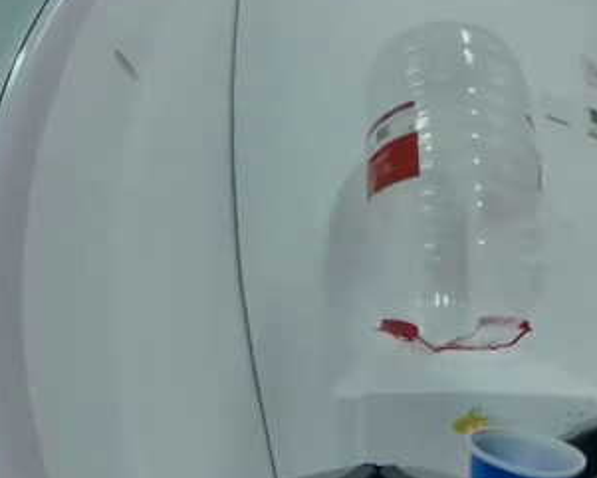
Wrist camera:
Prompt: Please estimate how far the spot at x=584, y=350 lies from the spot at x=377, y=250.
A. 29.1 cm
B. 62.1 cm
C. 42.5 cm
D. 90.6 cm
Response: B

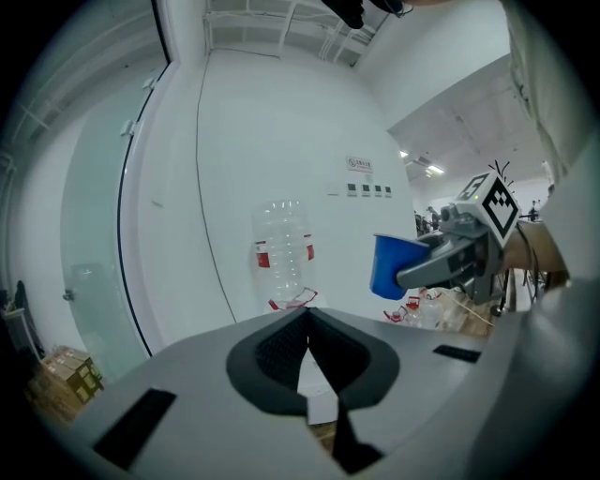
Prompt: Please estimate how far the spot at x=416, y=149 lies from the spot at x=231, y=323.
A. 199.2 cm
B. 333.6 cm
C. 558.7 cm
Response: C

